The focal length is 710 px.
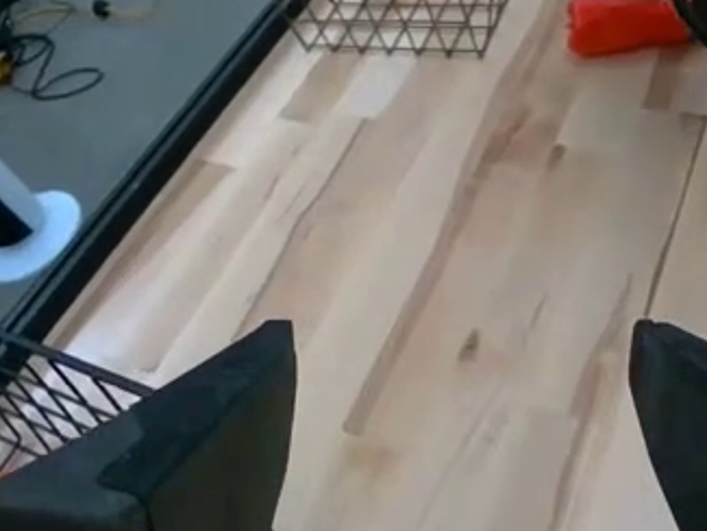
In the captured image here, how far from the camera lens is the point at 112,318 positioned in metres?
0.480

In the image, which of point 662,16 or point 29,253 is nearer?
point 662,16

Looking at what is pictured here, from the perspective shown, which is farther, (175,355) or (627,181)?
(175,355)

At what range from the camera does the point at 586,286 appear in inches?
15.10

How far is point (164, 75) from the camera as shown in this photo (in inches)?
86.41

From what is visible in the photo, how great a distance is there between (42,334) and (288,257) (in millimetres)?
173

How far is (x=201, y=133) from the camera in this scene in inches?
22.15

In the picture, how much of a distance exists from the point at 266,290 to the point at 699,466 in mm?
380

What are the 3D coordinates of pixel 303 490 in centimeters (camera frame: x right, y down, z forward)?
(-2.5, 11.4, 36.9)

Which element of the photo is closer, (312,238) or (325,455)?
(325,455)

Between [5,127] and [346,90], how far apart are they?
6.895ft

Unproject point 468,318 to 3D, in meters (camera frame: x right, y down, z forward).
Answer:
(0.065, 0.030, 0.395)

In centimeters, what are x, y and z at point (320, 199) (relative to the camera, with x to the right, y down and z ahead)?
(-2.1, -4.6, 48.4)

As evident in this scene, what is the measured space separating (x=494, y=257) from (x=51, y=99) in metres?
2.246

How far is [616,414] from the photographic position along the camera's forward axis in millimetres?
339

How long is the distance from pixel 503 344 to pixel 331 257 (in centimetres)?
12.8

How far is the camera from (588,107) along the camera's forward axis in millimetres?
458

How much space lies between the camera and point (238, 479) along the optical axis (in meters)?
0.083

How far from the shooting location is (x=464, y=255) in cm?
42.1

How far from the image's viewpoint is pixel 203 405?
0.256 feet

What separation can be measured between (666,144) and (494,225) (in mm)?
119

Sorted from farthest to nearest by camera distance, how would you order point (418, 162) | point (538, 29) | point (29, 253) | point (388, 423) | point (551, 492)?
point (29, 253) → point (538, 29) → point (418, 162) → point (388, 423) → point (551, 492)

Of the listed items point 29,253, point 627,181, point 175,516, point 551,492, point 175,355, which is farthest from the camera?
point 29,253
